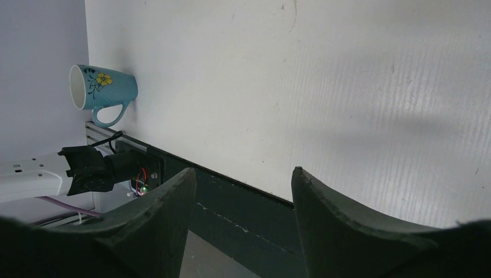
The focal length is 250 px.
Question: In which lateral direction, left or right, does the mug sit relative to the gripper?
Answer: My answer: left.

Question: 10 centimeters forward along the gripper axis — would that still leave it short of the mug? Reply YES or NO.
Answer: YES

